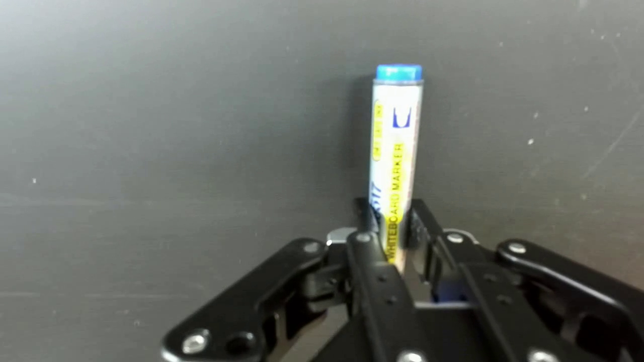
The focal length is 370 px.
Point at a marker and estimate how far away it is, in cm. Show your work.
Pixel: (396, 164)
Edge pixels: (369, 165), (414, 167)
Span in the image = √((414 − 369)² + (167 − 165)²) = 45 px
Actual span ≈ 1.8 cm
Distance from the camera = focal length × actual span / span in the image = 370 × 1.8 / 45 = 14.8 cm
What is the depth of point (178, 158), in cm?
17.4
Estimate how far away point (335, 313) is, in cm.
21.8
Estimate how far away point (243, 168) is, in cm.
17.8
